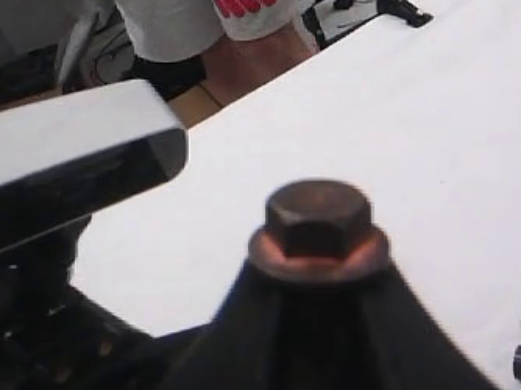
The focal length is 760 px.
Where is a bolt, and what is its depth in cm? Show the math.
Pixel: (317, 219)
Edges: (267, 216), (372, 222)
Size in the image = √((372 − 267)² + (222 − 216)²) = 105 px
Real size ≈ 1.5 cm
Distance = focal length × real size / size in the image = 760 × 1.5 / 105 = 10.9 cm
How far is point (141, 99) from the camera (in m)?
0.194
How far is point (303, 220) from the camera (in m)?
0.104
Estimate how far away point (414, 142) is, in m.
0.583
